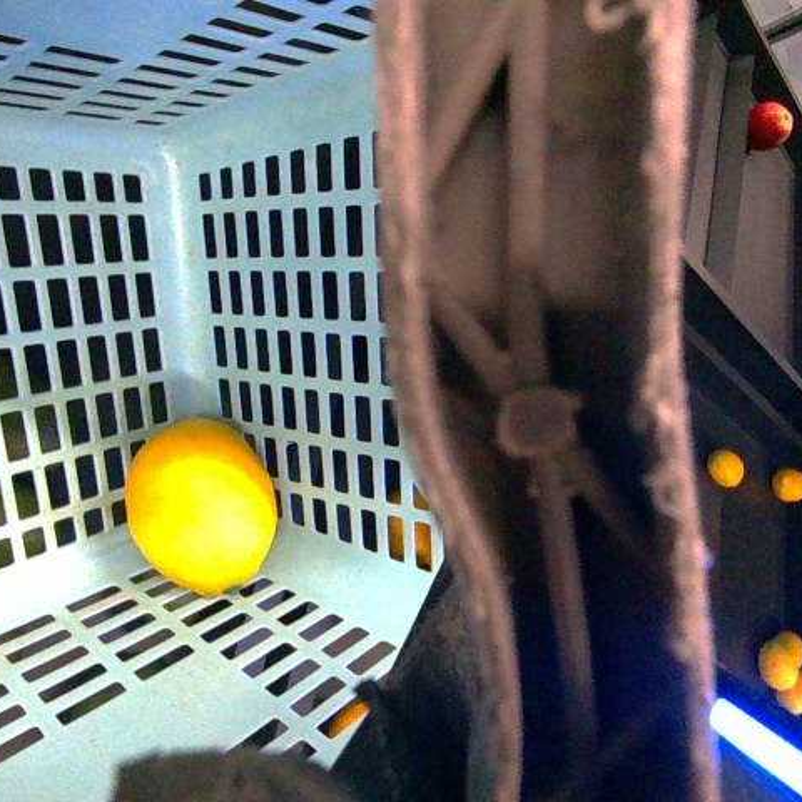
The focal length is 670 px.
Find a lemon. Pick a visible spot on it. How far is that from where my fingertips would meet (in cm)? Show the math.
Where the fingertips would meet: pixel (498, 530), depth ≈ 10.2 cm
Lemon: pixel (199, 505), depth ≈ 29.1 cm
Ahead = object depth − fingertip depth = 29.1 − 10.2 = 18.9 cm
Right of the fingertips ≈ -11.1 cm
Down from the fingertips ≈ 2.3 cm
Distance = √(ahead² + right² + down²) = √(18.9² + (-11.1)² + 2.3²) = 22.0 cm
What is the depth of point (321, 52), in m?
0.218
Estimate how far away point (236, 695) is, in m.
0.248
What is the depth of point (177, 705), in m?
0.242
